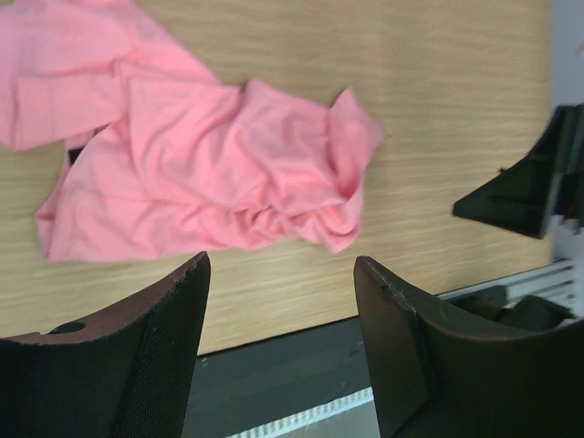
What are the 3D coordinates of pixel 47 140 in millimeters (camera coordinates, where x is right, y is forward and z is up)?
(-232, 335, 76)

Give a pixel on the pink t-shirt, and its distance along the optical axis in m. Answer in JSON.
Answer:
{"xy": [202, 155], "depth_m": 0.373}

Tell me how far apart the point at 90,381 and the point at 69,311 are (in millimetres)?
352

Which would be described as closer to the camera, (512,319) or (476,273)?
(512,319)

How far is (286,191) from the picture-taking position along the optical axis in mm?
398

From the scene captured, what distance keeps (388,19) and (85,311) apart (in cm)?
52.0

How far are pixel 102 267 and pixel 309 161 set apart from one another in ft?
0.795

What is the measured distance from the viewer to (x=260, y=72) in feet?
1.373

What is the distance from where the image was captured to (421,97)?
523 mm

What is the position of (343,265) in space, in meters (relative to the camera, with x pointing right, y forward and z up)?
(0.068, 0.483, -0.059)

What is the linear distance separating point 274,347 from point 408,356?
0.381 meters

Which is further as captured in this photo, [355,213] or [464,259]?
[464,259]

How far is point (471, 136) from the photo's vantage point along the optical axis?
0.571 metres

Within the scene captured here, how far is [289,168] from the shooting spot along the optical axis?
0.384 m

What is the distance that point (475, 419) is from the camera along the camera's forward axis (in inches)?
2.47

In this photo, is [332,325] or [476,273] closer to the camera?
[332,325]

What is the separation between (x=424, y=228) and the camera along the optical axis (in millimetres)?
541

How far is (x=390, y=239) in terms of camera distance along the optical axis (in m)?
0.514
